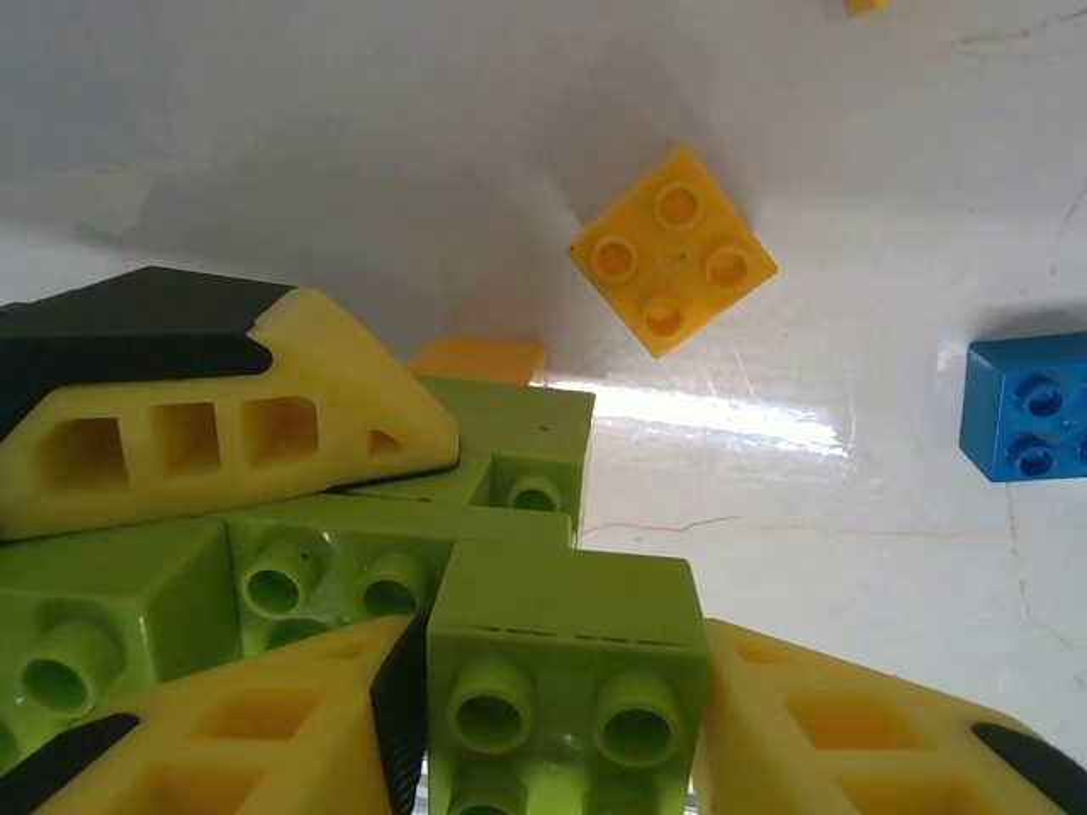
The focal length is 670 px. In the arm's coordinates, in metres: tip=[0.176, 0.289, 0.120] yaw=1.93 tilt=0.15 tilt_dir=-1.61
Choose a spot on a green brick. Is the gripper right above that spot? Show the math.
Green brick: at (568, 654)
Where the gripper would land: (549, 646)
Offset right in the image ≈ 0.004 m
Offset up in the image ≈ 0.013 m
Image right, in the arm's axes = (cos(yaw), sin(yaw)) = (cos(1.93), sin(1.93)) = (-0.352, 0.936)
Image up, in the arm's axes = (-sin(yaw), cos(yaw)) = (-0.936, -0.352)
Move = offset right × image right + offset up × image up = 0.004 × (-0.352, 0.936) + 0.013 × (-0.936, -0.352) = (-0.014, -0.001) m
New position = tip + move = (0.176, 0.289) + (-0.014, -0.001) = (0.162, 0.288) m
Distance to move = √((-0.014)² + (-0.001)²) = 0.014 m
Lined up (within 0.02 m)? 0.014 < 0.02, so yes
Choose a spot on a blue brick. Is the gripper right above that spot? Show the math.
Blue brick: at (1025, 403)
Where the gripper would land: (549, 646)
Offset right in the image ≈ 0.100 m
Offset up in the image ≈ 0.008 m
Image right, in the arm's axes = (cos(yaw), sin(yaw)) = (cos(1.93), sin(1.93)) = (-0.352, 0.936)
Image up, in the arm's axes = (-sin(yaw), cos(yaw)) = (-0.936, -0.352)
Move = offset right × image right + offset up × image up = 0.100 × (-0.352, 0.936) + 0.008 × (-0.936, -0.352) = (-0.043, 0.091) m
New position = tip + move = (0.176, 0.289) + (-0.043, 0.091) = (0.133, 0.380) m
Distance to move = √((-0.043)² + 0.091²) = 0.101 m
Lined up (within 0.02 m)? 0.101 ≥ 0.02, so no
